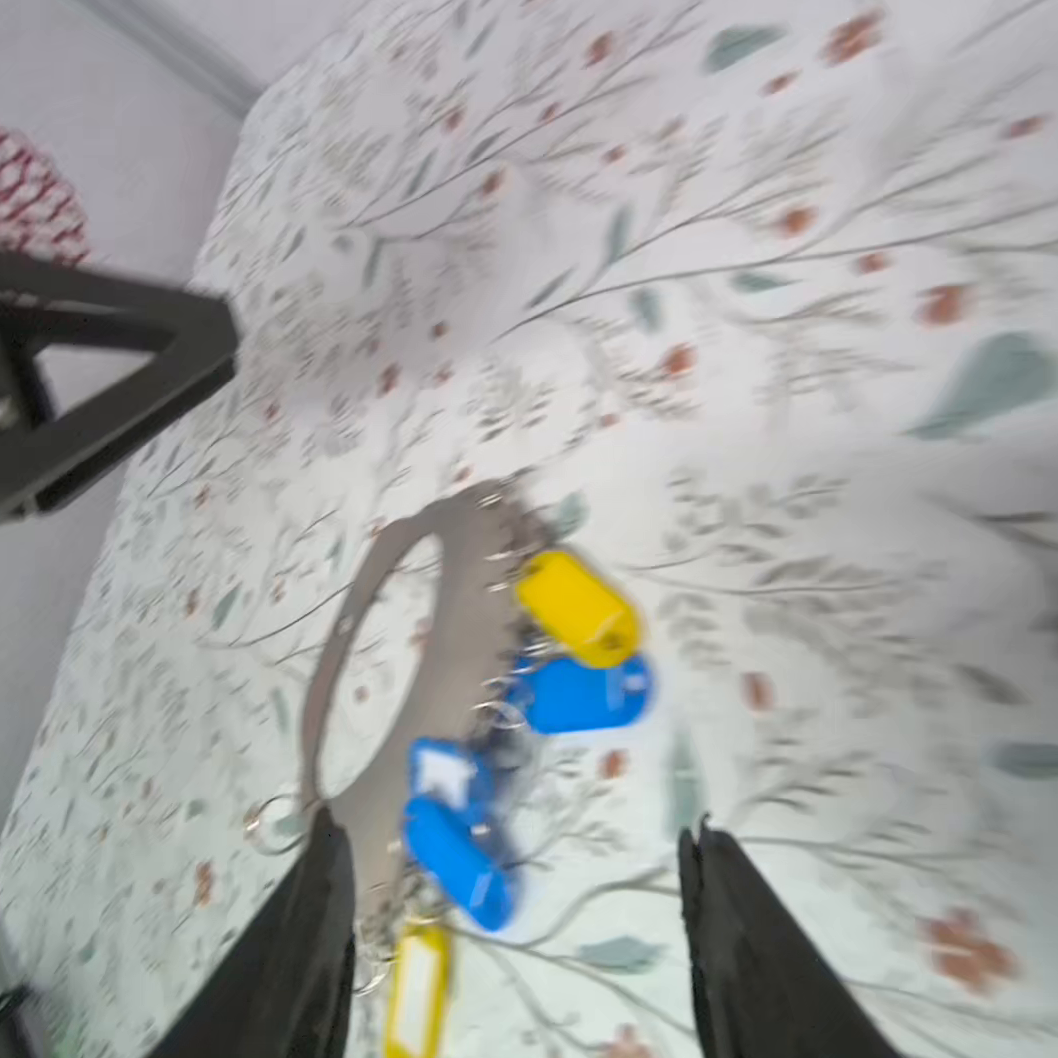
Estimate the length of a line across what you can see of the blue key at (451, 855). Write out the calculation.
True size ≈ 4.8 cm
Opposite edges: (407, 805), (509, 920)
Size in pixels = sqrt((509 - 407)^2 + (920 - 805)^2) = 154 px
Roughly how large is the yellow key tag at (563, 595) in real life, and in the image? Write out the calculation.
True size ≈ 4.8 cm
Opposite edges: (527, 562), (630, 656)
Size in pixels = sqrt((630 - 527)^2 + (656 - 562)^2) = 139 px
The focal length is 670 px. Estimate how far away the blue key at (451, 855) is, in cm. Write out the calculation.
Distance from the camera = focal length * true size / size in pixels = 670 * 4.8 / 154 = 20.9 cm
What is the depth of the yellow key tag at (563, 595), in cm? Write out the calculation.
Distance from the camera = focal length * true size / size in pixels = 670 * 4.8 / 139 = 23.1 cm
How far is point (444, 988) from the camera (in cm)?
21.6
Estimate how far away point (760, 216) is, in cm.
22.0
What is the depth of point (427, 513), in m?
0.293
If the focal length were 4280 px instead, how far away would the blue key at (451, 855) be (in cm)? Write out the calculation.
Distance from the camera = focal length * true size / size in pixels = 4280 * 4.8 / 154 = 133.4 cm
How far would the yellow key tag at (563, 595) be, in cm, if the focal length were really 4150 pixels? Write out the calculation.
Distance from the camera = focal length * true size / size in pixels = 4150 * 4.8 / 139 = 143.3 cm
